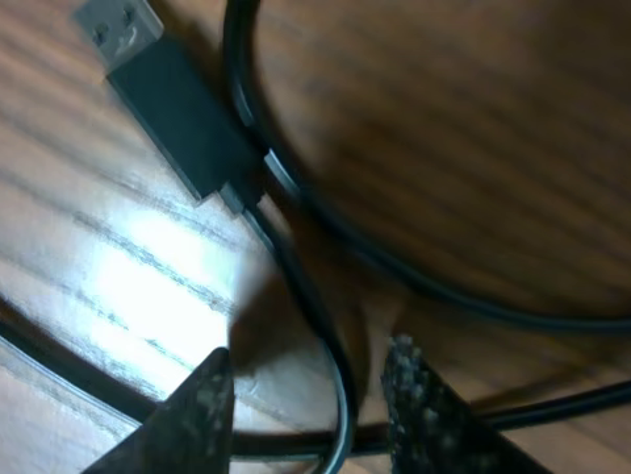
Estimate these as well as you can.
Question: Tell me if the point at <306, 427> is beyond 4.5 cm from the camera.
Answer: Yep.

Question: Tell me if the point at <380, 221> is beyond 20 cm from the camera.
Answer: Nope.

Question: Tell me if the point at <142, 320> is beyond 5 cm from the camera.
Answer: Yep.

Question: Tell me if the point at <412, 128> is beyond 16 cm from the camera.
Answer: Nope.

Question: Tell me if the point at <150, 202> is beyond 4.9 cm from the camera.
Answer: Yep.

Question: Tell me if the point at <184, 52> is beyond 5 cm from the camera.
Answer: Yep.

